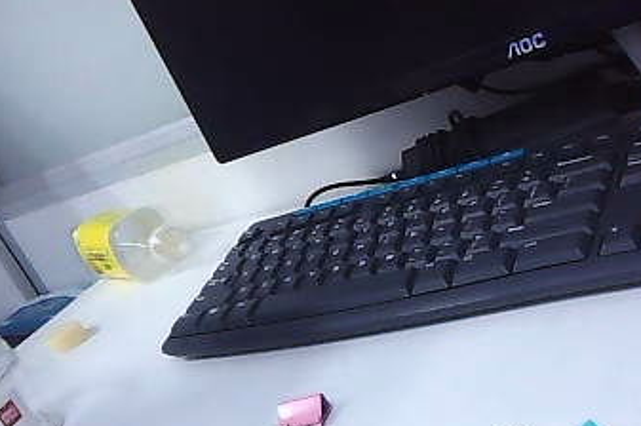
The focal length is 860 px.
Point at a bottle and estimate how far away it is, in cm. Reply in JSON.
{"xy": [122, 242], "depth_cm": 71.7}
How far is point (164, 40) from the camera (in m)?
0.607
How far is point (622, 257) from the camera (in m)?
0.389
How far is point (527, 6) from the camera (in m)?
0.480
